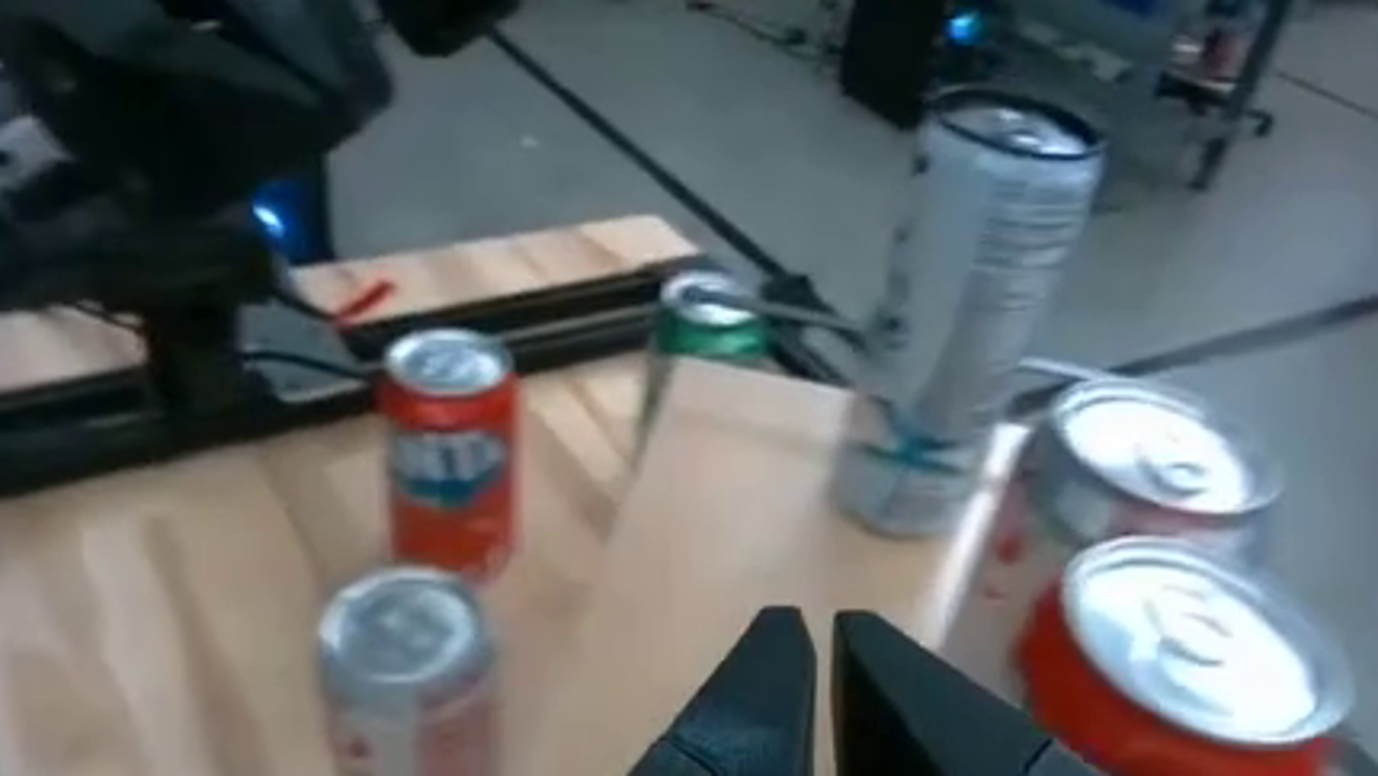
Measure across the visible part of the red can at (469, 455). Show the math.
Actual size: about 5.8 cm
Opposite edges: (389, 455), (514, 455)
Size in the image = 514 - 389 = 125 px
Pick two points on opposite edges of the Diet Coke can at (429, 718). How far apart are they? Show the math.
Actual size: about 5.5 cm
Opposite edges: (333, 721), (496, 717)
Size in the image = sqrt((496 - 333)^2 + (721 - 717)^2) = 163 px
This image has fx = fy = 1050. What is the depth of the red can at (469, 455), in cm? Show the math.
Depth = focal length * actual size / size in the image = 1050 * 5.8 / 125 = 48.7 cm
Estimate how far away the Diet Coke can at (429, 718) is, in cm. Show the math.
Depth = focal length * actual size / size in the image = 1050 * 5.5 / 163 = 35.4 cm
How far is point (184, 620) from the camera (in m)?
0.501
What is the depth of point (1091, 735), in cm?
19.6
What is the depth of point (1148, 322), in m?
2.737
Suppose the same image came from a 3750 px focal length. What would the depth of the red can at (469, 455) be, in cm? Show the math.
Depth = focal length * actual size / size in the image = 3750 * 5.8 / 125 = 174.0 cm
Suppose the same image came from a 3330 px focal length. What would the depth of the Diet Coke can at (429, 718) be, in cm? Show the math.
Depth = focal length * actual size / size in the image = 3330 * 5.5 / 163 = 112.4 cm
